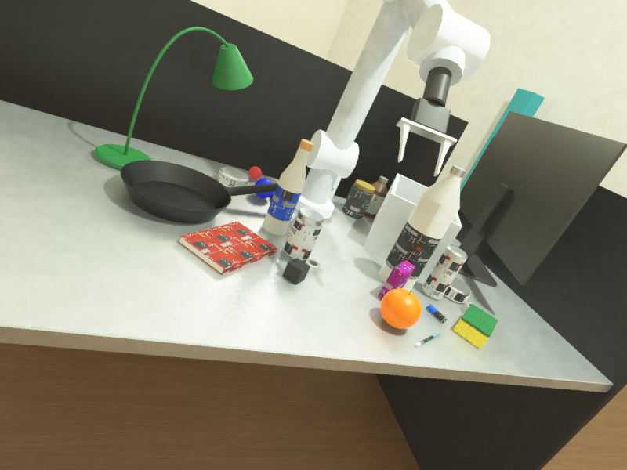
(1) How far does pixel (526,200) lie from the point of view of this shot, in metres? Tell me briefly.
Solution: 1.08 m or so.
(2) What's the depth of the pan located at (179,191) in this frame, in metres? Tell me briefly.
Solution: Its depth is about 0.94 m.
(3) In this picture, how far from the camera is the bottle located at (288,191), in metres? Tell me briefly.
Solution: Around 0.89 m.
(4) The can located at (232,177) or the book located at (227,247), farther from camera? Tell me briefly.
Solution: That's the can.
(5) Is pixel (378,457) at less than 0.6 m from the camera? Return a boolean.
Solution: False
